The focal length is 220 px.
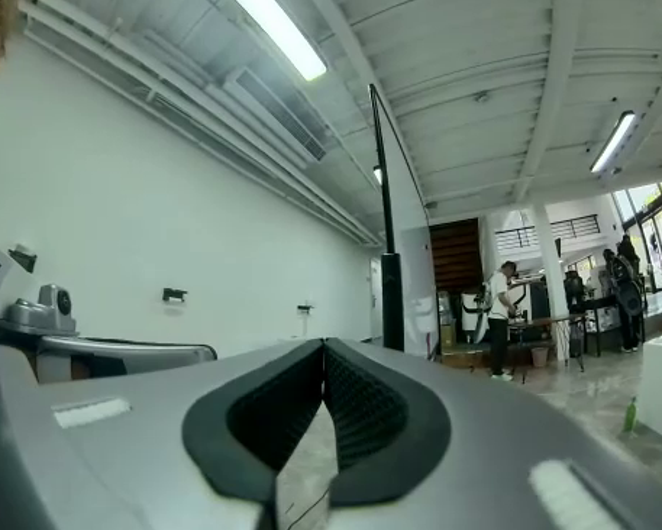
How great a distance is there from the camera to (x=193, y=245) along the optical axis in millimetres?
1654

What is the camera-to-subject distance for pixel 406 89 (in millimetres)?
1420

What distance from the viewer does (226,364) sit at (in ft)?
0.286

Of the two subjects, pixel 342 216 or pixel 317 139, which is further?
pixel 342 216

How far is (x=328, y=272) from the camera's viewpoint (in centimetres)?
348.3

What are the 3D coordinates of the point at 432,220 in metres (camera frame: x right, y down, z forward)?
(1.825, -0.756, 3.657)

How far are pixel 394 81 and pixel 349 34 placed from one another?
23.79 inches

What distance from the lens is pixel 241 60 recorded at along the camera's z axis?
1131 millimetres

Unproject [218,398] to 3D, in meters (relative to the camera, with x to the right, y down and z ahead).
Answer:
(-0.039, 0.049, 0.068)

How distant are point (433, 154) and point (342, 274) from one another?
2438 millimetres

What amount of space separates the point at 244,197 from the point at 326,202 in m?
1.091

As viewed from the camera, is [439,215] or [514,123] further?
[439,215]

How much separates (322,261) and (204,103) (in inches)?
101.22

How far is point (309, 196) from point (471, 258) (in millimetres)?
3712

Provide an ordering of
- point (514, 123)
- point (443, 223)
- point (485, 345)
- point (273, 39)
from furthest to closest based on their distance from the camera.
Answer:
point (443, 223)
point (485, 345)
point (514, 123)
point (273, 39)

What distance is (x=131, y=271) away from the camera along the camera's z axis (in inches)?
47.41

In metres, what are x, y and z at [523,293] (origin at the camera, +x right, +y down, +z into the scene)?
(3.224, 0.577, 3.032)

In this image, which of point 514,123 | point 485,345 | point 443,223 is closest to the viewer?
point 514,123

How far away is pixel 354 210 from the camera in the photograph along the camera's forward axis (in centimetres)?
378.2

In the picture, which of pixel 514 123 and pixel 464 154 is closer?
pixel 514 123

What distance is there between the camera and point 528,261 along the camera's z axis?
487.3 centimetres

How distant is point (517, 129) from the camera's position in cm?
167.6

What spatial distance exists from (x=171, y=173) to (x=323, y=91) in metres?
1.480
